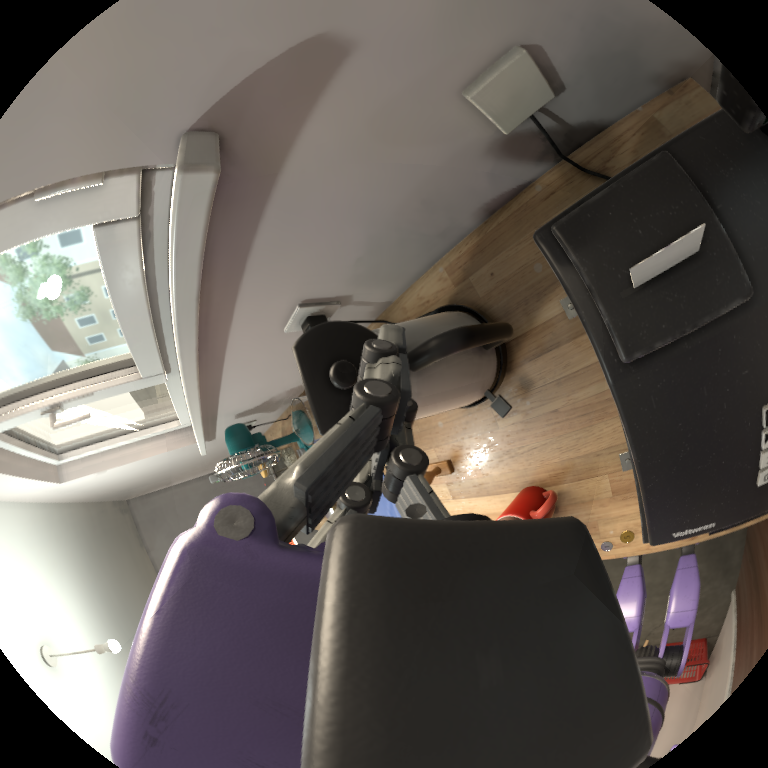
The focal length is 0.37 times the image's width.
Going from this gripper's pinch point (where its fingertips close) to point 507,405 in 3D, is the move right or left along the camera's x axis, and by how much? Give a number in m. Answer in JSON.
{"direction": "right", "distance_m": 0.183}

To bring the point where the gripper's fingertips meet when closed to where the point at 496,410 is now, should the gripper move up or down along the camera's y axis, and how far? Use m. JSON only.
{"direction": "down", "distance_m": 0.033}

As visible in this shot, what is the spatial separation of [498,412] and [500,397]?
0.079 ft

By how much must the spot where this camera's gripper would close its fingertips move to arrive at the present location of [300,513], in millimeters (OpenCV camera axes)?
(-17, 20, -101)

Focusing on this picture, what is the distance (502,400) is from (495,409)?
0.020 metres

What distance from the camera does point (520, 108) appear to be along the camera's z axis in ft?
0.513

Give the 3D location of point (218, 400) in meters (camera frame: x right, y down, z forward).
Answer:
(-0.459, 0.046, 0.686)

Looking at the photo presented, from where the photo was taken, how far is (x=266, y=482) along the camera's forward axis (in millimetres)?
1471

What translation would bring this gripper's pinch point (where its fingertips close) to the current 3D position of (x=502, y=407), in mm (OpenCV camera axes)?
(178, 28, 241)

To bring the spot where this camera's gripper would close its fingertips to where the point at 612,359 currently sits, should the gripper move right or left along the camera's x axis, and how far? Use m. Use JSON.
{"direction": "right", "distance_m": 0.162}

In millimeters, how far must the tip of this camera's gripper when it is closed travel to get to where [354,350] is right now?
117

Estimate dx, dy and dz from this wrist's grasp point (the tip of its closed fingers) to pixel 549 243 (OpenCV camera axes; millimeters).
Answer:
(124, -112, 12)

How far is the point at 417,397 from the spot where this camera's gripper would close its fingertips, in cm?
16.3

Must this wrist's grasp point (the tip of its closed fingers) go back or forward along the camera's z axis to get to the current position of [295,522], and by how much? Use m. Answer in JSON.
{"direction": "back", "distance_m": 0.102}

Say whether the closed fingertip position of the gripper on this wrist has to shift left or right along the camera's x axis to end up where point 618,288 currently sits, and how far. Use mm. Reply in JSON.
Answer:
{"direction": "right", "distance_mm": 152}

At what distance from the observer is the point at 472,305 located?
0.441m

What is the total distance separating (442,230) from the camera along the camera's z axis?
1.243ft

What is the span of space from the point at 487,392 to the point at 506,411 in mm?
42

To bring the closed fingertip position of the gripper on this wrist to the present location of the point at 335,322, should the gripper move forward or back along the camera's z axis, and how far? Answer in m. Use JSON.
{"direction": "forward", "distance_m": 0.111}

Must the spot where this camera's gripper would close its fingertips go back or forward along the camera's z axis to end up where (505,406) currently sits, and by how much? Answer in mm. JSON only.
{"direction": "forward", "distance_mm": 237}
